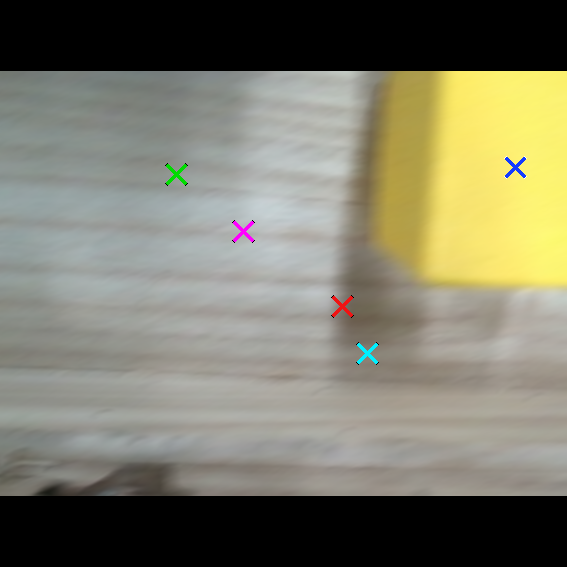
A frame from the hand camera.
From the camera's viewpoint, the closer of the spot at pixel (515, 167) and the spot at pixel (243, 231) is the spot at pixel (515, 167).
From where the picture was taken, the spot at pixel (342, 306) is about nineteen centimetres away.
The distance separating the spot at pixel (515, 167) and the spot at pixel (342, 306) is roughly seven centimetres.
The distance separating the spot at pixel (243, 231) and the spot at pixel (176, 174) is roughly two centimetres.
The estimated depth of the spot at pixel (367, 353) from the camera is nineteen centimetres.
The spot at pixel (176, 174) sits eighteen centimetres from the camera.
